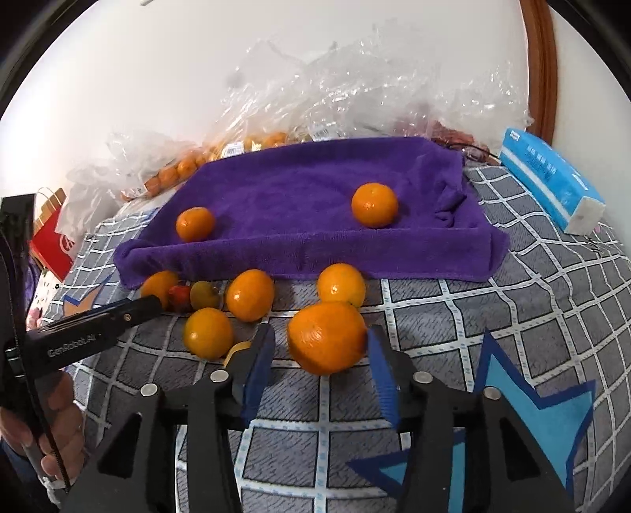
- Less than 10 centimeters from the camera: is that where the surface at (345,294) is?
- no
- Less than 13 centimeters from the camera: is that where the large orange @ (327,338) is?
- yes
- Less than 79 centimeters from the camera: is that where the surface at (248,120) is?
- yes
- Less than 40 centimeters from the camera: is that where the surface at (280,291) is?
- yes
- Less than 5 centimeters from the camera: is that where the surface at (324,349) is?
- no
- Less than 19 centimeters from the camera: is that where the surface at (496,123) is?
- no
